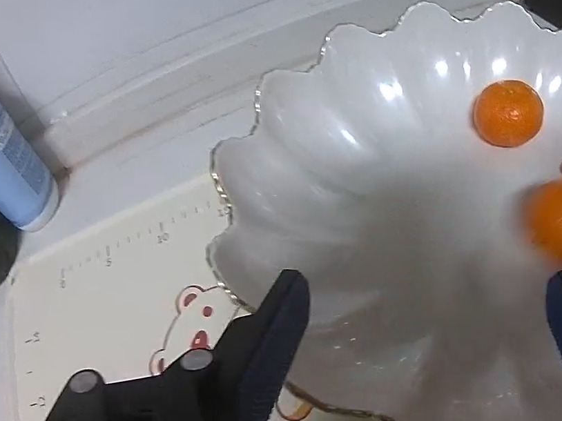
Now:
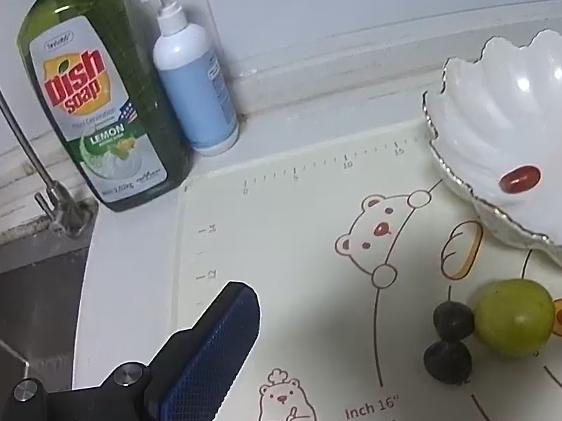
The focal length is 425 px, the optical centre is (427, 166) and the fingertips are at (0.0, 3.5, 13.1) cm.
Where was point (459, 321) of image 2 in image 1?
out of view
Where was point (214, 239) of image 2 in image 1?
[38, 353]
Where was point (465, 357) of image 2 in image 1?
out of view
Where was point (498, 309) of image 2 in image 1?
out of view
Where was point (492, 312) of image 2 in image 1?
out of view
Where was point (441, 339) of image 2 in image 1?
out of view
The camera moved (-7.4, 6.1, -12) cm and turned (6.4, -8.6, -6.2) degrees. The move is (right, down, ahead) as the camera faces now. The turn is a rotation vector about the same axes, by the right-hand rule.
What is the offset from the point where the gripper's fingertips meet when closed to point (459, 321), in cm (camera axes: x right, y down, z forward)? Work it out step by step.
In image 1: out of view, so can't triangulate
Depth: about 24.4 cm
Right of the camera: about 1.9 cm
Down from the camera: about 9.4 cm
Offset = (right, down, depth) - fingertips = (1.9, 9.4, 24.4) - (0.0, 3.5, 13.1) = (1.9, 5.9, 11.3) cm
Would the fingertips close on that exact spot? no
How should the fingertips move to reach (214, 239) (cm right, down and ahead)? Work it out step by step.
In image 1: (38, 353)
Lens distortion: too large to triangulate
Depth: about 32.3 cm
Right of the camera: about -17.9 cm
Down from the camera: about 6.1 cm
Offset = (right, down, depth) - fingertips = (-17.9, 6.1, 32.3) - (0.0, 3.5, 13.1) = (-17.9, 2.6, 19.2) cm
Would the fingertips close on that exact spot? no
